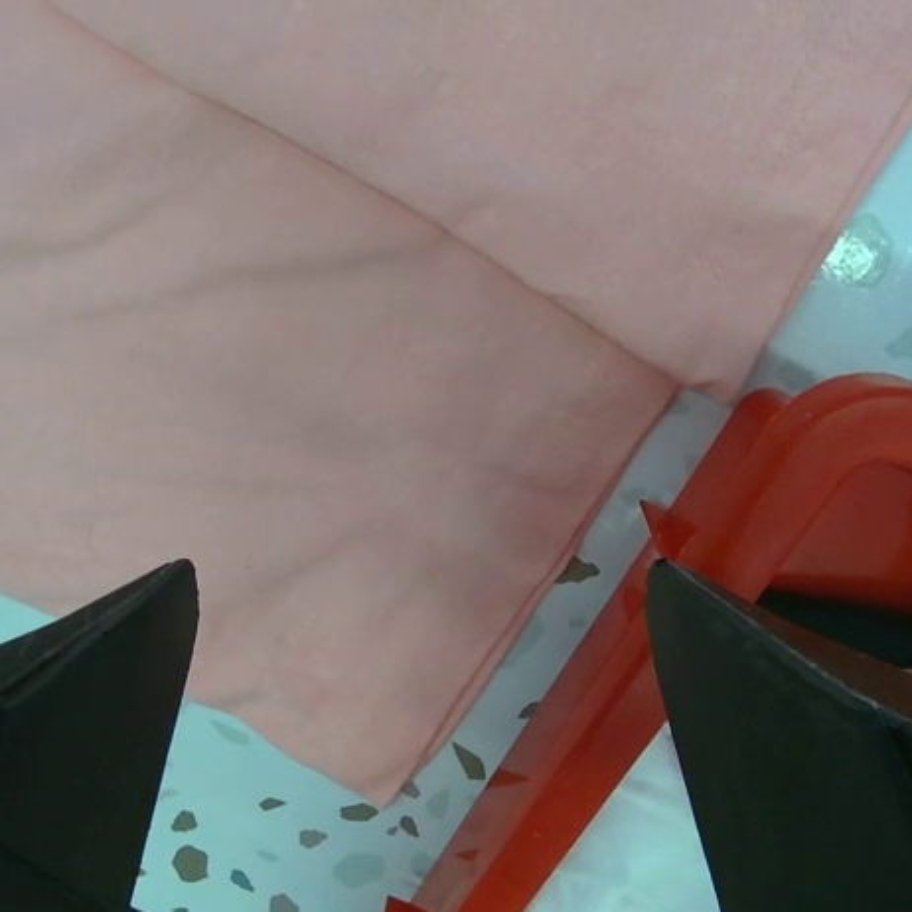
Operator: Teleop check — nudging the hand 8.9 inches forward, would it still be short of the paler pink cloth at [328, 326]?
Robot: No.
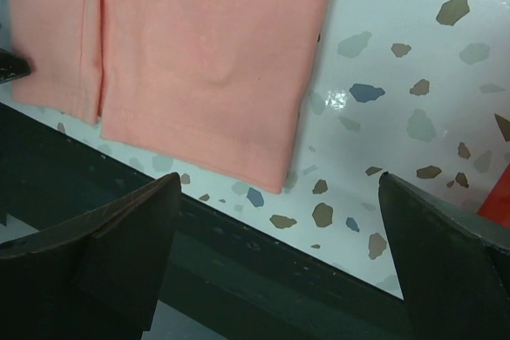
Operator: Teleop check — nudging the hand 7 inches forward, would it still be short of the paler pink cloth at [208, 22]?
Robot: No.
